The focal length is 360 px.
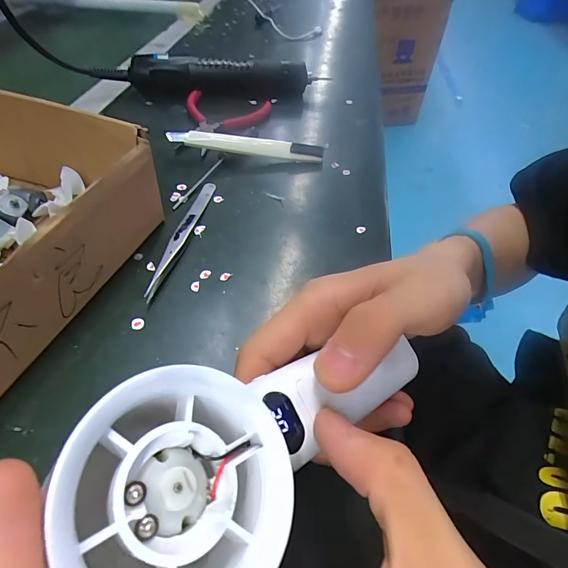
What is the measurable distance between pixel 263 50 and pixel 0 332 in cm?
55.4

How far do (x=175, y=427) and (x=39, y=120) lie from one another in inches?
10.21

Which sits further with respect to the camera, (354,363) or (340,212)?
(340,212)

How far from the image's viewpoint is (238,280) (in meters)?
0.242

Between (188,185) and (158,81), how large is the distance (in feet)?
0.534

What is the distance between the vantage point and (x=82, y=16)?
65.8 centimetres

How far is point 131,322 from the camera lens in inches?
8.50

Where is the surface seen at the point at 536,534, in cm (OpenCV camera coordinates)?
(18.0, 17.9, 25.4)

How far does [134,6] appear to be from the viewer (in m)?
0.621

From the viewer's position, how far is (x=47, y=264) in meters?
0.177

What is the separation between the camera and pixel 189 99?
15.01 inches

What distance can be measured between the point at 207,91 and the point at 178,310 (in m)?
0.292

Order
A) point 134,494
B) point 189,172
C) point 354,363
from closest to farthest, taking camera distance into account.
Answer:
point 134,494
point 354,363
point 189,172

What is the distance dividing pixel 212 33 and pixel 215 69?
24.4cm

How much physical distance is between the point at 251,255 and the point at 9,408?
16.2cm

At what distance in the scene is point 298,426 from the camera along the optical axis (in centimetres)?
12.4

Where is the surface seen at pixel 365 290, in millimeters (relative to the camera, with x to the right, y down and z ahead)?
(35, 3, 153)

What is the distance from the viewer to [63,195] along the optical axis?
0.846 ft

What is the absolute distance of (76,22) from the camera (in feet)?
2.205

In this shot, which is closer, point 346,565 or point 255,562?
point 255,562

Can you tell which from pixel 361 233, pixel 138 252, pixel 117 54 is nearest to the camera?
pixel 138 252

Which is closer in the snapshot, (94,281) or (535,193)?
(94,281)

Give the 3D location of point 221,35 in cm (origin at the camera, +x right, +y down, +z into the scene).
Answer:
(-10.0, -39.9, 56.9)
